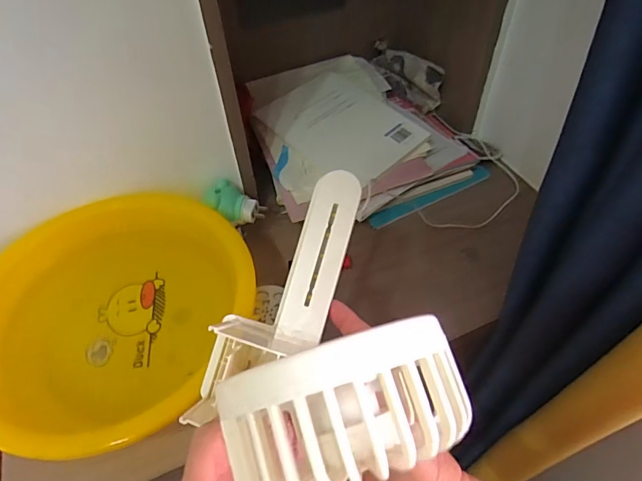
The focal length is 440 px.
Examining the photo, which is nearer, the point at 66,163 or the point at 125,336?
the point at 125,336

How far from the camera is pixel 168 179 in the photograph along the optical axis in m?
0.681

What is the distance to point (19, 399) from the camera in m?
0.405

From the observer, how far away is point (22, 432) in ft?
1.247

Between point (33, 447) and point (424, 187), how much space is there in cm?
53.0

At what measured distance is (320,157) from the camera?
0.634m

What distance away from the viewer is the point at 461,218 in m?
0.610

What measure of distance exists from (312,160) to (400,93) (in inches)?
9.69

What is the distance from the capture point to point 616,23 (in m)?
0.294

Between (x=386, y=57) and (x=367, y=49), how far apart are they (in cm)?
5.4

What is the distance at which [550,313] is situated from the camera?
44.2 centimetres

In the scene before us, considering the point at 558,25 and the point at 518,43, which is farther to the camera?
the point at 518,43

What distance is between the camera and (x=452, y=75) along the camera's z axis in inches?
27.33

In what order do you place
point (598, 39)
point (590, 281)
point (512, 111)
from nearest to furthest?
point (598, 39) → point (590, 281) → point (512, 111)

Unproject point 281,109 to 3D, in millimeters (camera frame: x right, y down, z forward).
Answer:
(-60, -202, 678)

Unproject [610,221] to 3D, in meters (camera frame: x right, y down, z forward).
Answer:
(0.230, -0.015, 0.348)

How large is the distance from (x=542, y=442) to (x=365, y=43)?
671mm

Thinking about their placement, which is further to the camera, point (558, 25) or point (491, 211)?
point (491, 211)

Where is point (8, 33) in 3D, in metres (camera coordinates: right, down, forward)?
(-0.360, -0.238, 0.509)

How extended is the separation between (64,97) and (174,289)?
0.971 ft

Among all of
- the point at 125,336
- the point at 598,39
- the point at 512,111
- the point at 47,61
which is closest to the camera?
the point at 598,39

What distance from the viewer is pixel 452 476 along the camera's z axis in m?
0.249

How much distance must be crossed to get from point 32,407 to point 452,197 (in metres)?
0.562
